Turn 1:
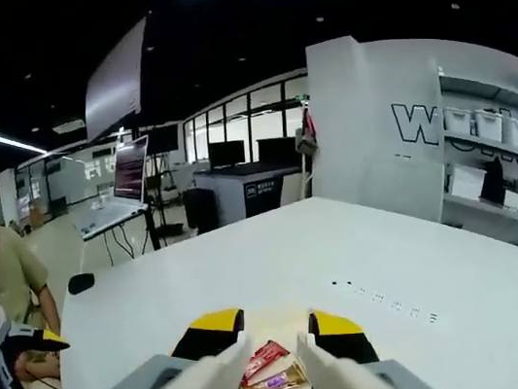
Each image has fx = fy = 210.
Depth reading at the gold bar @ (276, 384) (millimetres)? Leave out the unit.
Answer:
166
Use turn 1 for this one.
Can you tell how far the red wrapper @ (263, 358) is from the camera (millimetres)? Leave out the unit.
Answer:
212
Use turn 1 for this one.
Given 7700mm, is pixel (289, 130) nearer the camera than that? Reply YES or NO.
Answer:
YES.
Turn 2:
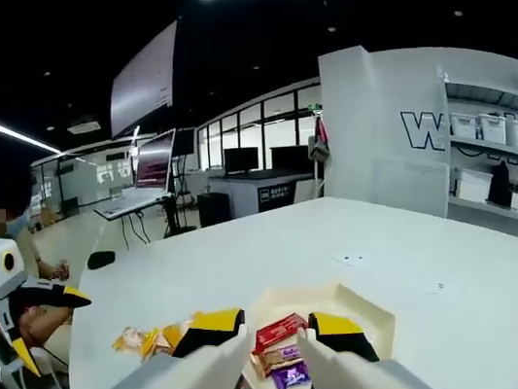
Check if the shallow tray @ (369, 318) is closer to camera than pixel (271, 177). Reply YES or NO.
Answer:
YES.
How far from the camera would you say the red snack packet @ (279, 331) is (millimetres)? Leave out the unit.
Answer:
219
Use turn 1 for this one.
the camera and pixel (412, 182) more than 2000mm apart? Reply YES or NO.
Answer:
NO.
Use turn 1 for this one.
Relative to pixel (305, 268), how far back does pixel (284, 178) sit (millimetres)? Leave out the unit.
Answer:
2088
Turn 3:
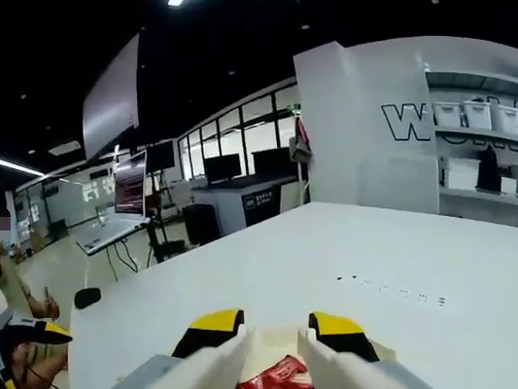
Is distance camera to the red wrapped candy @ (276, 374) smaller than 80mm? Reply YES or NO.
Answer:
NO.
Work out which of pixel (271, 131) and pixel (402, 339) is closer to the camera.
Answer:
pixel (402, 339)
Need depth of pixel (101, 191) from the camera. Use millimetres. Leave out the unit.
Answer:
4306
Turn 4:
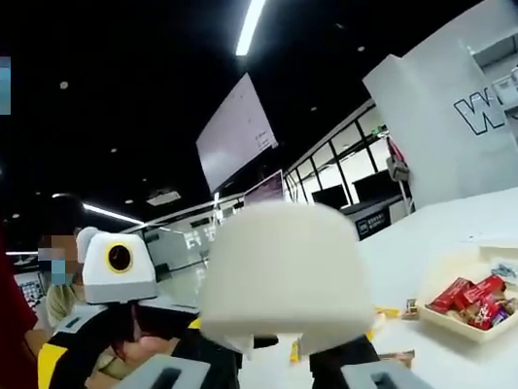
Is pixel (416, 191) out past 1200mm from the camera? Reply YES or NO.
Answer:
YES.
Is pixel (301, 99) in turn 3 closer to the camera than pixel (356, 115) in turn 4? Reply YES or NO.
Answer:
YES.
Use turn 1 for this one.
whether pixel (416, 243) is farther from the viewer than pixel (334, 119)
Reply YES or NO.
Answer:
NO.
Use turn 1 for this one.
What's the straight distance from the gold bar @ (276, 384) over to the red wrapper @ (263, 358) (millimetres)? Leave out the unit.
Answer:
49
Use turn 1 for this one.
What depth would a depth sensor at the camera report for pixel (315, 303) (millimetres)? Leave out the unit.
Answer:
337
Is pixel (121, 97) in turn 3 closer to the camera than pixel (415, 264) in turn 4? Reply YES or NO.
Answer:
NO.
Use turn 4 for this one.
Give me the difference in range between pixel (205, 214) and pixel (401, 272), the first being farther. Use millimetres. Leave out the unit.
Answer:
4748
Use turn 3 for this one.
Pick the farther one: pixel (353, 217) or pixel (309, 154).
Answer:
pixel (309, 154)
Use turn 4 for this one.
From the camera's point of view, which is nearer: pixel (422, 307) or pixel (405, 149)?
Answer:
pixel (422, 307)
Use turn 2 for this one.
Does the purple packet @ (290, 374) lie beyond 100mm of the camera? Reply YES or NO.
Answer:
YES.
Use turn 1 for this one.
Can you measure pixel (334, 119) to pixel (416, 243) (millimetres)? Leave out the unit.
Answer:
2299
